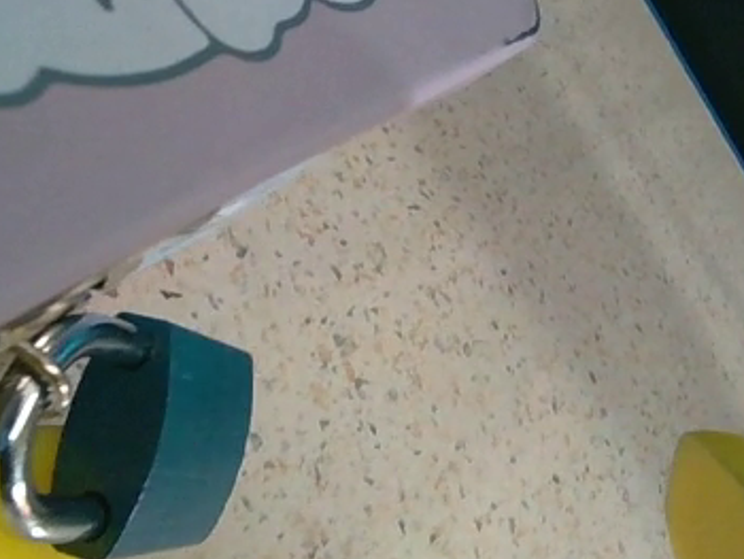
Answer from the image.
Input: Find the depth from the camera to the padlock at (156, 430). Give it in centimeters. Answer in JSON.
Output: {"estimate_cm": 8.2}
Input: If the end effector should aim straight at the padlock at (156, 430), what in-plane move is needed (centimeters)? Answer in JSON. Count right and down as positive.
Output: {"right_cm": -2.2, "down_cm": -1.3}
